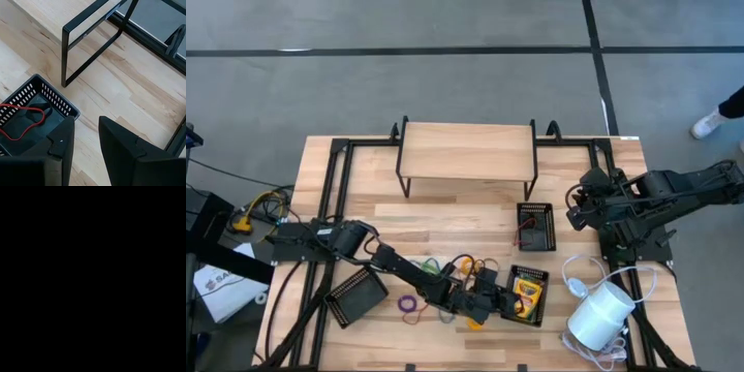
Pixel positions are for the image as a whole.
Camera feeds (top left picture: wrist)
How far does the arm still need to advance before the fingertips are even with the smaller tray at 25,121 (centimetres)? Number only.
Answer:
19
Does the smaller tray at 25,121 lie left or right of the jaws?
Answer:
left
